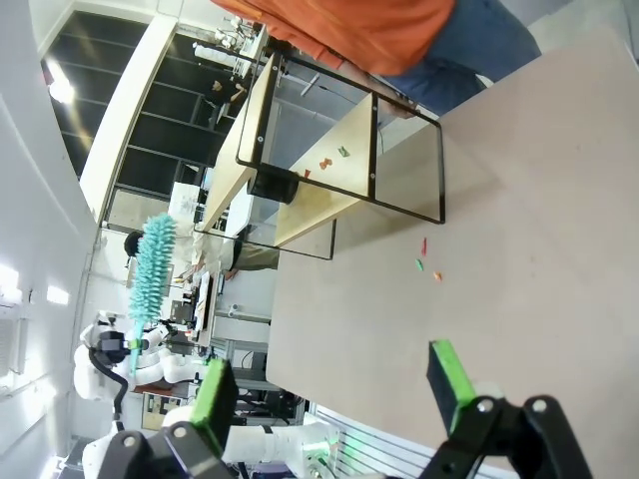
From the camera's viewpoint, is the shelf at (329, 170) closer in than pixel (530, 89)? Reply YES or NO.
NO

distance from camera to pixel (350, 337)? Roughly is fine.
77 cm

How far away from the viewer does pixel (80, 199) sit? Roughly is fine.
376 cm

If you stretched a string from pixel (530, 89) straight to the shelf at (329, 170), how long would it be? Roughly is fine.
38 cm

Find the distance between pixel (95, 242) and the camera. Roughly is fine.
507 cm

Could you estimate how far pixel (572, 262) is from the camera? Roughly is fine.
36 cm

